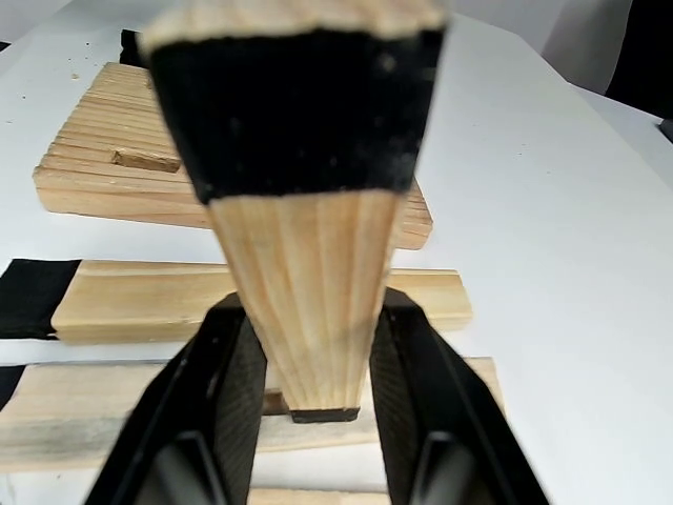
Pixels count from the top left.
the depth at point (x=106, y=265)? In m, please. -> 0.153 meters.
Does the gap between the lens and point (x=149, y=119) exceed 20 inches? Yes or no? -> No.
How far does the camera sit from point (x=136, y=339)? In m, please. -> 0.145 meters.
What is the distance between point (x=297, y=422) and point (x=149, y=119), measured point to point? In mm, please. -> 199 millimeters.
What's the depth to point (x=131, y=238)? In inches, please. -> 7.0 inches.
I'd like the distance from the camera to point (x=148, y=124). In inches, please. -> 7.8 inches.
